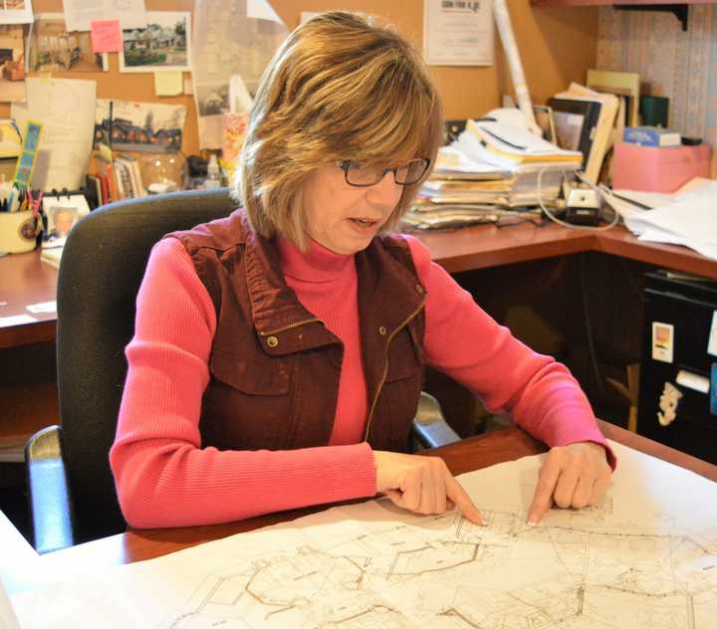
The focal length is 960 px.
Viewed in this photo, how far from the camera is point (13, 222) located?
6.15ft

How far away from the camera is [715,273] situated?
6.17ft

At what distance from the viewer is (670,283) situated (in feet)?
6.60

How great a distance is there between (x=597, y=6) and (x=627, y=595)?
2.32 m

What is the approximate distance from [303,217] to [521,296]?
1.64 m

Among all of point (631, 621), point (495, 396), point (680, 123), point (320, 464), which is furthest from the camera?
point (680, 123)

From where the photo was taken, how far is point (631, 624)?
81cm

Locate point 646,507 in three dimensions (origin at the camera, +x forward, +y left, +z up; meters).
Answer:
(1.01, -0.30, -0.20)

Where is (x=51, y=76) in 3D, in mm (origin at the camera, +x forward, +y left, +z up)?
(2045, 653, 507)

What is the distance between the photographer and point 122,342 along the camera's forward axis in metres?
1.22

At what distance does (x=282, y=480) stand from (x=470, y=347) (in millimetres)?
417

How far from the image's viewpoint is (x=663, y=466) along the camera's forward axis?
43.3 inches

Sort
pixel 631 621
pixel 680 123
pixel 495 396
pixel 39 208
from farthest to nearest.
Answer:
1. pixel 680 123
2. pixel 39 208
3. pixel 495 396
4. pixel 631 621

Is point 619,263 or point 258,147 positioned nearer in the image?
point 258,147

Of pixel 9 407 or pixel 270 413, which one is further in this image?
pixel 9 407

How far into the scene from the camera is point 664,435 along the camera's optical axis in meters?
2.13

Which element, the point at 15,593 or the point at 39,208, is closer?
the point at 15,593

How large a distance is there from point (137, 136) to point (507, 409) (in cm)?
123

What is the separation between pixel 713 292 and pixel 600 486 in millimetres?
1013

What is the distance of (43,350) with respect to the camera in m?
2.09

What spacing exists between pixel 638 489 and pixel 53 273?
114 cm

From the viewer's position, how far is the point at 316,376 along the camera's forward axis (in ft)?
3.83

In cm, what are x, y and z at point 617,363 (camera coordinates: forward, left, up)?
(276, -74, -14)
